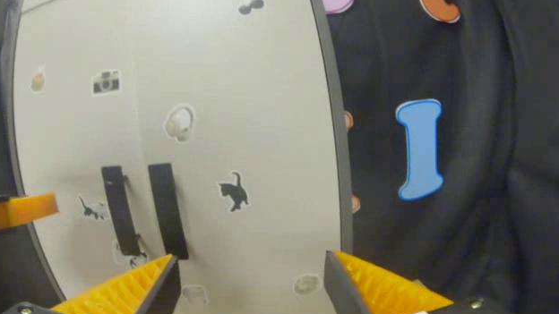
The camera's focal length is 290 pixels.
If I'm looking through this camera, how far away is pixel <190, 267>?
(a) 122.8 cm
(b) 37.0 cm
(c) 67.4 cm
b
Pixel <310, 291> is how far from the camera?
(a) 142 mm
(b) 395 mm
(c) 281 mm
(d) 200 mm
b
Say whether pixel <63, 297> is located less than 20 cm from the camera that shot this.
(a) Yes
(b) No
b
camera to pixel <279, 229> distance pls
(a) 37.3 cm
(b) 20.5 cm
a
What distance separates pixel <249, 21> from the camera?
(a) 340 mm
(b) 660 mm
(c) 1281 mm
a
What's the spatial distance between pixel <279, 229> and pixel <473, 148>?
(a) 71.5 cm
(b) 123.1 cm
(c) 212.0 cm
a
